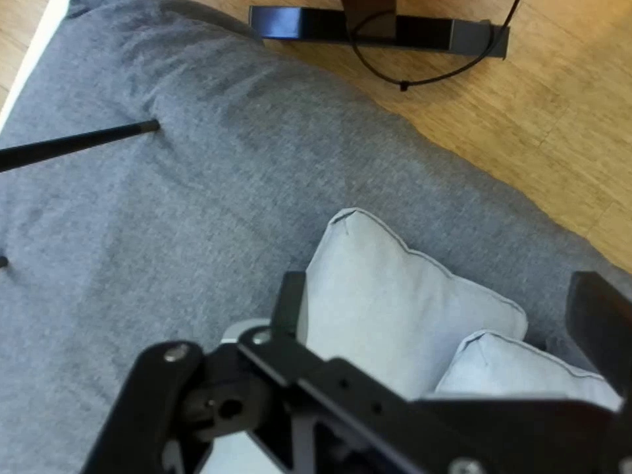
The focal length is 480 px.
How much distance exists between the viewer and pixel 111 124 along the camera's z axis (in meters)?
0.923

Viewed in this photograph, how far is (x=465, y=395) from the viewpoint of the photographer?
0.599 meters

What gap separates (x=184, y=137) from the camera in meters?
0.879

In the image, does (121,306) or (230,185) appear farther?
(121,306)

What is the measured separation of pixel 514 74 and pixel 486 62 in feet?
0.263

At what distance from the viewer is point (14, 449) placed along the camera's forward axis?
1.050 meters

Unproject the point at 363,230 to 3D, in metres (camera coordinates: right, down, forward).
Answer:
(0.071, -0.010, 0.717)

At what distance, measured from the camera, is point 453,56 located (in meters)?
1.252

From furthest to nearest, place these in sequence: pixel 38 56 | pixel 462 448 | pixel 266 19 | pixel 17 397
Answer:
pixel 266 19, pixel 17 397, pixel 38 56, pixel 462 448

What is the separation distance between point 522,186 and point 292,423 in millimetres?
1309

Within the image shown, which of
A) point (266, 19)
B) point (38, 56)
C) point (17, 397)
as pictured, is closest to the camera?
point (38, 56)

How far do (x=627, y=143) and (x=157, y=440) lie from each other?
1.428 meters

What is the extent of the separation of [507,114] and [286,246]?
0.765m

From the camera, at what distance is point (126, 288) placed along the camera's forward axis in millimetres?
967

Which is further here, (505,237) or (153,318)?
(153,318)

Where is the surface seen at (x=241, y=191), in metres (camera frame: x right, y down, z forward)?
(-0.130, -0.080, 0.865)

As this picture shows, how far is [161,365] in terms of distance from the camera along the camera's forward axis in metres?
0.105

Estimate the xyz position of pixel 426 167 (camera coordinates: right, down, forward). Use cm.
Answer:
(21.3, -13.3, 91.5)

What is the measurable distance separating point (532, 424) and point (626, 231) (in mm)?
1392

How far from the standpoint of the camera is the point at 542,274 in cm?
87.3

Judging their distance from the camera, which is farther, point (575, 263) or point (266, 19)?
point (266, 19)

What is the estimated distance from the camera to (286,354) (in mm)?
110

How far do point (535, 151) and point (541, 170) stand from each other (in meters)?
0.055
